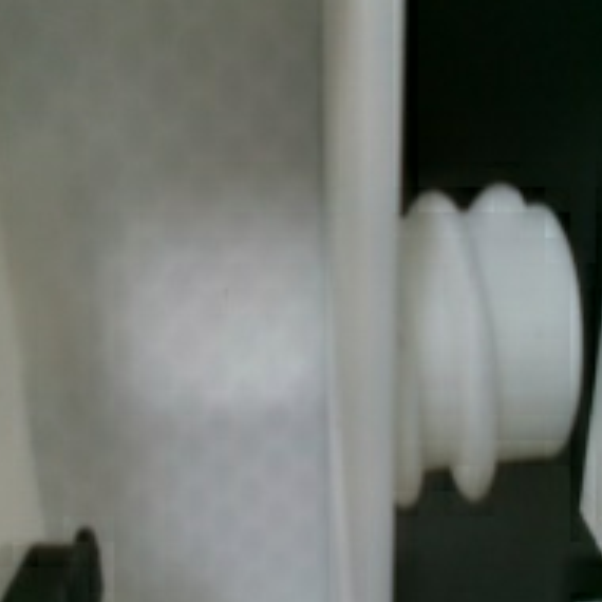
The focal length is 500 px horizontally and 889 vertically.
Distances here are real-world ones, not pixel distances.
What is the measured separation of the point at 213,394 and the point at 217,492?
0.013m

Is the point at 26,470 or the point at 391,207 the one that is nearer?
the point at 391,207

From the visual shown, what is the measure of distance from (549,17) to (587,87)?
11mm

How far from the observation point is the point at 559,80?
9.3 centimetres

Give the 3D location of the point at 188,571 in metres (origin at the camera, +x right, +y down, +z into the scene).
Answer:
(-0.024, 0.033, 0.108)

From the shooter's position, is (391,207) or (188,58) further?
(188,58)

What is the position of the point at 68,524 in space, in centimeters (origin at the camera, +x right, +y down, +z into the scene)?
(-4.7, 2.6, 10.4)

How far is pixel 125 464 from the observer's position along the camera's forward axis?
0.103m

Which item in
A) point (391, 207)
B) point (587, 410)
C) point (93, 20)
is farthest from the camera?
point (587, 410)

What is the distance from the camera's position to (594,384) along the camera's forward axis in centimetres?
10.5

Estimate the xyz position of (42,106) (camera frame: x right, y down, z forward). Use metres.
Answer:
(-0.044, -0.019, 0.088)

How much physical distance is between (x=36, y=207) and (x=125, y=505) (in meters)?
0.037

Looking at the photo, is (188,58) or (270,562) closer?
(188,58)

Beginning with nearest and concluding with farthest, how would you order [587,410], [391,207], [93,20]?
1. [391,207]
2. [93,20]
3. [587,410]

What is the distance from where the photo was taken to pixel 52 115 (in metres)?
0.088

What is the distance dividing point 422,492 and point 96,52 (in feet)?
0.265

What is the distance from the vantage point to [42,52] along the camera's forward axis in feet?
0.283

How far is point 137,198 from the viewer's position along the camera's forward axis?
92 millimetres

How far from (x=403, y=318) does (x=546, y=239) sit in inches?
0.79

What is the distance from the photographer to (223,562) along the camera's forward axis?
10.8cm

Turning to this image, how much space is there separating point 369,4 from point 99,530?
0.286ft

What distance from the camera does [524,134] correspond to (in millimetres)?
94

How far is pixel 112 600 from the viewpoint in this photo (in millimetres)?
109
